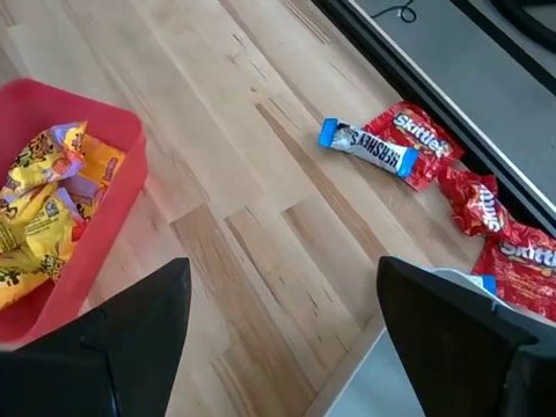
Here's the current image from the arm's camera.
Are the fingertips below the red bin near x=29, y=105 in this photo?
Yes
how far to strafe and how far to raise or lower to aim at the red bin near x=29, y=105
8.1 inches to the left, 1.0 inches up
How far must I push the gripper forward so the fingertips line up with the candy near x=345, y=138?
10.1 inches
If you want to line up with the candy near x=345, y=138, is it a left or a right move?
Right
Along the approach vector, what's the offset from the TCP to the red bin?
9.3 inches
